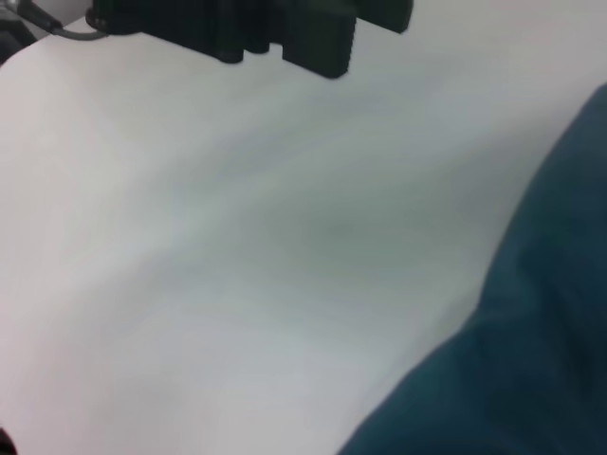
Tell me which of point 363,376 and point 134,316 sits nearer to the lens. Point 363,376.
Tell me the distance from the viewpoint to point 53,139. 0.463 meters.
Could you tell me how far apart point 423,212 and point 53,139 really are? 0.317 meters.
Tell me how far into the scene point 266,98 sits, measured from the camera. 0.404 meters.
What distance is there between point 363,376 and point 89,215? 0.233 meters.
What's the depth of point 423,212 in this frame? 0.298 meters.
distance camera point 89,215 0.393 meters.
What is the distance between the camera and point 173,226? 0.359 meters.
